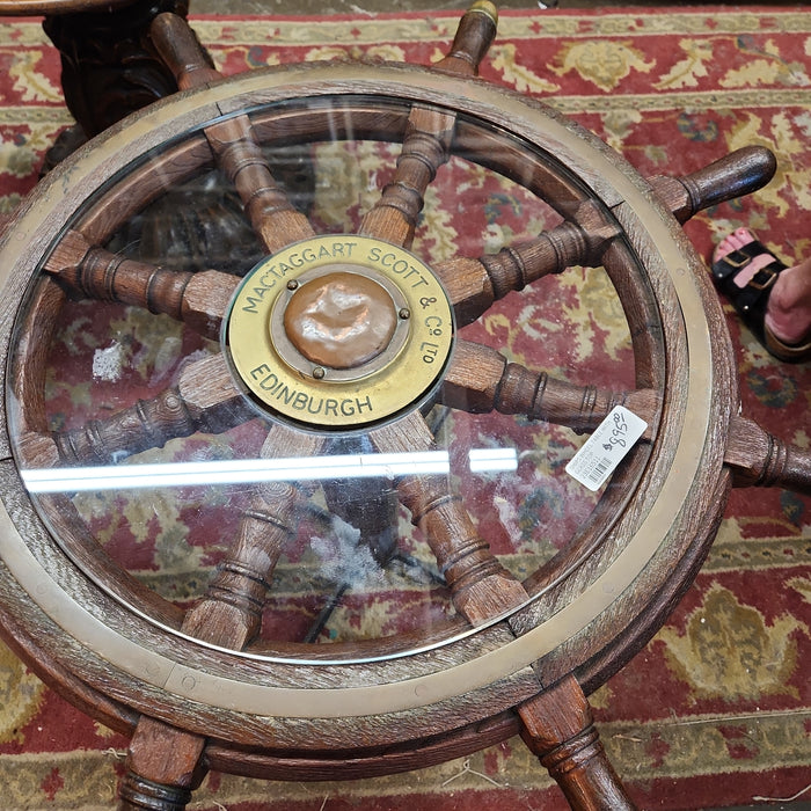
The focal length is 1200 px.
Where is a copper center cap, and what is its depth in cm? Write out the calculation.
Pixel: (341, 320)
Endpoints: (284, 322), (396, 316)
Size in pixels = sqrt((396 - 284)**2 + (322 - 316)**2) = 112 px
Actual size ~ 10.1 cm
Distance from the camera = focal length * actual size / size in pixels = 1200 * 10.1 / 112 = 108.2 cm
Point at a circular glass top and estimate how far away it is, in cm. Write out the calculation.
Pixel: (329, 382)
Endpoints: (14, 410), (654, 359)
Size in pixels = sqrt((654 - 14)**2 + (410 - 359)**2) = 642 px
Actual size ~ 59.5 cm
Distance from the camera = focal length * actual size / size in pixels = 1200 * 59.5 / 642 = 111.2 cm
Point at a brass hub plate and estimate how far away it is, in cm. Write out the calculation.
Pixel: (340, 331)
Endpoints: (228, 338), (451, 324)
Size in pixels = sqrt((451 - 228)**2 + (338 - 324)**2) = 223 px
Actual size ~ 20.1 cm
Distance from the camera = focal length * actual size / size in pixels = 1200 * 20.1 / 223 = 108.2 cm
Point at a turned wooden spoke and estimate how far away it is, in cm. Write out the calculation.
Pixel: (592, 233)
Endpoints: (448, 293), (773, 156)
Size in pixels = sqrt((773 - 448)**2 + (293 - 156)**2) = 353 px
Actual size ~ 34.1 cm
Distance from the camera = focal length * actual size / size in pixels = 1200 * 34.1 / 353 = 115.9 cm
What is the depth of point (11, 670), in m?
1.421
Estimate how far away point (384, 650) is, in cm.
100.9
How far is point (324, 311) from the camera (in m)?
1.082
